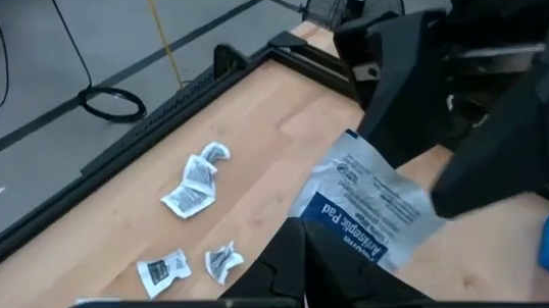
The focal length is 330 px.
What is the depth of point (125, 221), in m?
0.414
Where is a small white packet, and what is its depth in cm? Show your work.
Position in the image: (162, 270)
Endpoints: (142, 281), (186, 262)
Apparent size = sqrt((186 - 142)^2 + (281 - 262)^2) = 48 px
Actual size ≈ 5.2 cm
Depth = focal length * actual size / apparent size = 330 * 5.2 / 48 = 35.8 cm
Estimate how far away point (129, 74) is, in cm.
184.5
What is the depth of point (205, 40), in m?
2.149
